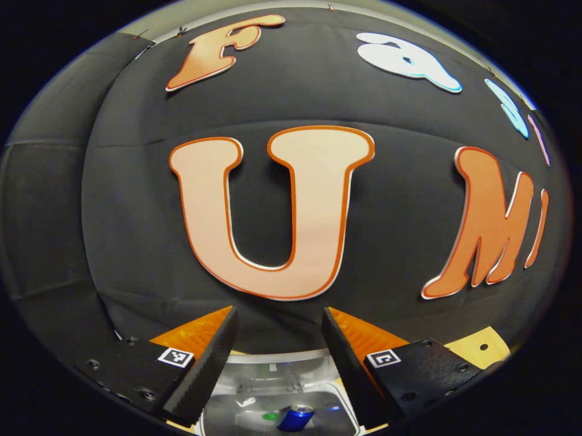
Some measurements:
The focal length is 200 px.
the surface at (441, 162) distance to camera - 232 mm
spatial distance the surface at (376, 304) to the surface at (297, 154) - 321 mm
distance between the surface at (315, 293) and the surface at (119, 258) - 456 mm
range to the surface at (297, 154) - 254 mm
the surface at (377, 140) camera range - 248 mm
